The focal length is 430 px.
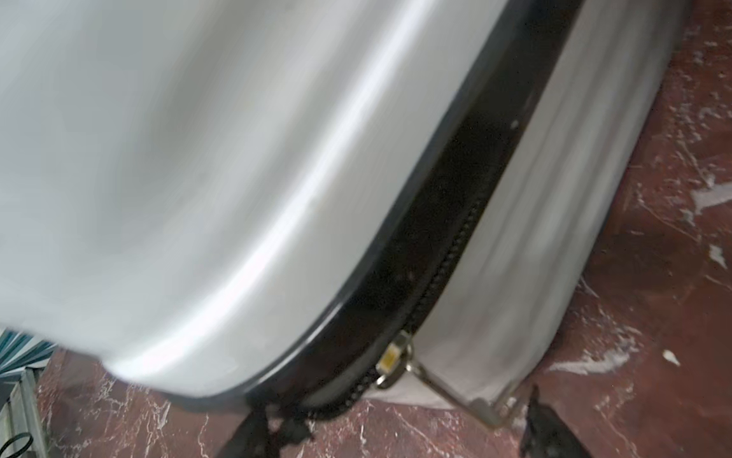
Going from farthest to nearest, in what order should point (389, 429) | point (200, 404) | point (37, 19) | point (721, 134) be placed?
1. point (389, 429)
2. point (721, 134)
3. point (200, 404)
4. point (37, 19)

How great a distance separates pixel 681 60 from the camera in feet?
0.615

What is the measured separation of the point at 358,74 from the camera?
7.0 cm

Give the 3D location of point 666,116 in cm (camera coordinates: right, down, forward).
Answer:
(14.0, -4.8, 18.5)

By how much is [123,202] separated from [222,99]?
21mm

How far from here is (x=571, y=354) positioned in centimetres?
18.4

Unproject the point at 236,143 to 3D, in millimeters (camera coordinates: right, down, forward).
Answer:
(-21, -13, 70)

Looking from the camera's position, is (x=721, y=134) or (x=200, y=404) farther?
(x=721, y=134)

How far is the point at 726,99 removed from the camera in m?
0.171

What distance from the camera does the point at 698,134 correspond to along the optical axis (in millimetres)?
174

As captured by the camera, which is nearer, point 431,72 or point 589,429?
point 431,72

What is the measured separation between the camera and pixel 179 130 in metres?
0.066

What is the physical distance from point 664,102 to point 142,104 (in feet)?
0.712

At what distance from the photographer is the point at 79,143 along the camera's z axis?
63mm

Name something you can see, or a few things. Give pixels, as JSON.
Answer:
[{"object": "slider", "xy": [393, 358]}, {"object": "zippers", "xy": [447, 255]}]

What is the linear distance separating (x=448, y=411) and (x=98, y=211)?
18.8 centimetres

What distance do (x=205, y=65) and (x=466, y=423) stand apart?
0.193 meters

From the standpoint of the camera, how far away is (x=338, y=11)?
0.066 metres
